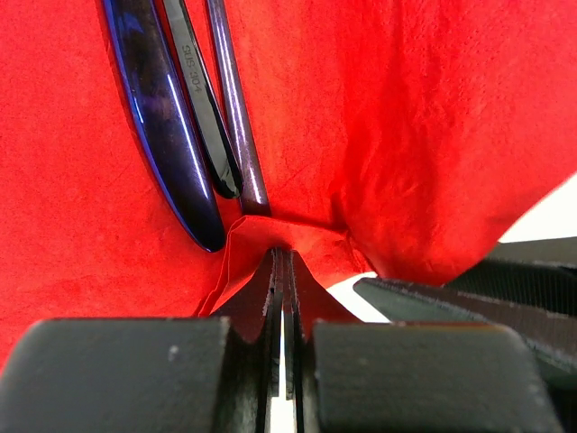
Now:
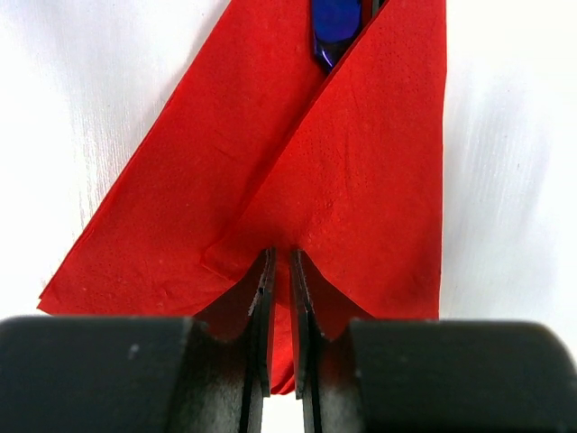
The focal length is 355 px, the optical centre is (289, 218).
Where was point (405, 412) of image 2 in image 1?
on the gripper
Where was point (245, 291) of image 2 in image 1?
on the gripper
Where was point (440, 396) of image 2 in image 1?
on the gripper
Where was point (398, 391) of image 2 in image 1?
on the gripper
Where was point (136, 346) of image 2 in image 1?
on the gripper
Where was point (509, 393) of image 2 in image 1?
on the gripper
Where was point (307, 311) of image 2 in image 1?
on the gripper
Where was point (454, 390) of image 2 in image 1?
on the gripper
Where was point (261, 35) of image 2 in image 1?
out of view
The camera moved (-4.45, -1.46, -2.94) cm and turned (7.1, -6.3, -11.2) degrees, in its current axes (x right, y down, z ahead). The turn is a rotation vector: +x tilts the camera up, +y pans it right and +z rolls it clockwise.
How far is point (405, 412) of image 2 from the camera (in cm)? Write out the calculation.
Same point in image 1: it moves with the camera, so can't triangulate
Estimated depth: about 2.9 cm
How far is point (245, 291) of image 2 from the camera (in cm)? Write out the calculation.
Same point in image 1: it moves with the camera, so can't triangulate
Estimated depth: about 9.9 cm
